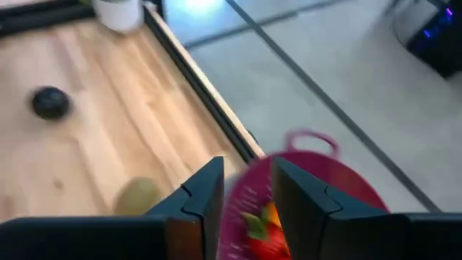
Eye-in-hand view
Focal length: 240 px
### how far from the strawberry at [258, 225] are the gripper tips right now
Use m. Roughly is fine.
Looks like 0.12 meters.

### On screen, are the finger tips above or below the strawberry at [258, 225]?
The finger tips appear above the strawberry at [258, 225] in the 2D image.

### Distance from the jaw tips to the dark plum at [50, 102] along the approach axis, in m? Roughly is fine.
0.28 meters from the fingertips.

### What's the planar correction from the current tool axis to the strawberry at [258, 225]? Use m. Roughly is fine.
Move the gripper 0.01 meters right and 0.10 meters down.

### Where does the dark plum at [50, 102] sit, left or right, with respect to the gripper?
Left for the dark plum at [50, 102].

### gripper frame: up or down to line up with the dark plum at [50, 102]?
In the gripper's frame, the vertical direction toward the dark plum at [50, 102] is down.

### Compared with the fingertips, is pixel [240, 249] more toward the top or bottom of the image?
Pixel [240, 249] is closer to the bottom edge than the fingertips.

